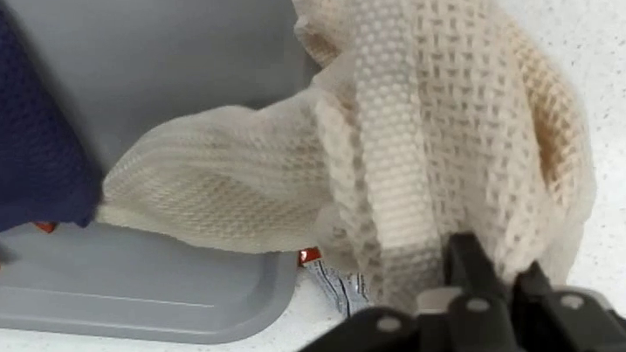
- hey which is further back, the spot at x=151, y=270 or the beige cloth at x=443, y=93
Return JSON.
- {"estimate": "spot at x=151, y=270"}
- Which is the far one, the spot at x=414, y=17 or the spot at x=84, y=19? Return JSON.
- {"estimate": "spot at x=84, y=19"}
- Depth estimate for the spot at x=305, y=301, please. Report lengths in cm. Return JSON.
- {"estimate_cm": 41.0}
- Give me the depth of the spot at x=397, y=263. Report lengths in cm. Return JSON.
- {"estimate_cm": 16.2}
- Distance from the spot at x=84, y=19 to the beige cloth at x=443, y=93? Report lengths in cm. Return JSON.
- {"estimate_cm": 22.7}
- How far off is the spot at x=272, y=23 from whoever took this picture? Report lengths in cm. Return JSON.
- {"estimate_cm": 31.9}
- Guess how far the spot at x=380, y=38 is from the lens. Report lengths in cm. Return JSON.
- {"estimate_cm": 15.8}
